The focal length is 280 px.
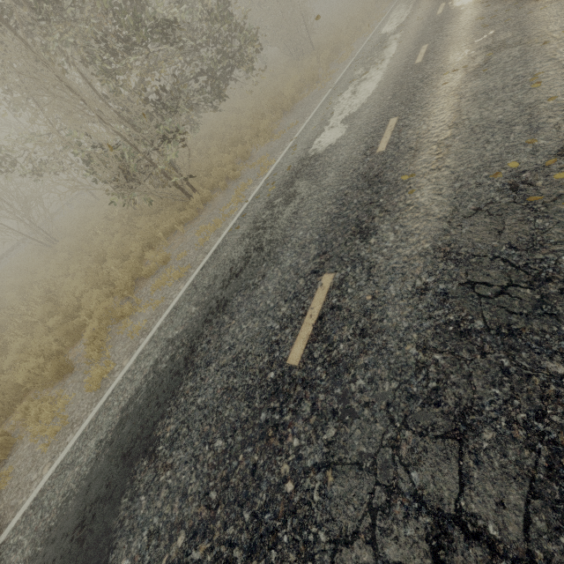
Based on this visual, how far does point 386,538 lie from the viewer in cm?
214

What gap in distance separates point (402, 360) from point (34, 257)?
22.6 meters

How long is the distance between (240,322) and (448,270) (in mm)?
3024

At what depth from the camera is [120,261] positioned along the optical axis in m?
10.1

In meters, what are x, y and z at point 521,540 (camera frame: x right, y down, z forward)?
(1.57, 1.70, 1.86)

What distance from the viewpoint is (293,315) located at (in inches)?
160

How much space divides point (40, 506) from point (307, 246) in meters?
5.63

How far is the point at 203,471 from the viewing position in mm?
3164

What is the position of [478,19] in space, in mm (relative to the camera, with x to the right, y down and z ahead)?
(5948, -7917, 8516)

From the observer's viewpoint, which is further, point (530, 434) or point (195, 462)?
point (195, 462)

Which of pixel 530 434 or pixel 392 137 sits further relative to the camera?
pixel 392 137

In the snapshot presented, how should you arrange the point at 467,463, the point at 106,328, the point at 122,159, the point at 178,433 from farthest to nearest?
the point at 122,159, the point at 106,328, the point at 178,433, the point at 467,463

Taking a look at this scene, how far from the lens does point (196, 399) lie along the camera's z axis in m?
3.92

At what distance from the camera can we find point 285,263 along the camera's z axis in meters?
5.02

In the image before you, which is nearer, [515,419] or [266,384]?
[515,419]

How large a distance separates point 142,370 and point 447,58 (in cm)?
1072

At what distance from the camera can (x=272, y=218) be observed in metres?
6.42

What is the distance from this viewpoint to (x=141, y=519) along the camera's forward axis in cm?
315

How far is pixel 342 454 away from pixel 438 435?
857 millimetres

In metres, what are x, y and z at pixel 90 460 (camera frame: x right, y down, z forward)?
(-2.85, 2.65, 4.20)

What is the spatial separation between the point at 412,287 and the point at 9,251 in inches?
1276

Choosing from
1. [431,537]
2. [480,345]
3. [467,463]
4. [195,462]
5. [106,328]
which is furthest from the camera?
[106,328]

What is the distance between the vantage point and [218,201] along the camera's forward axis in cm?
968
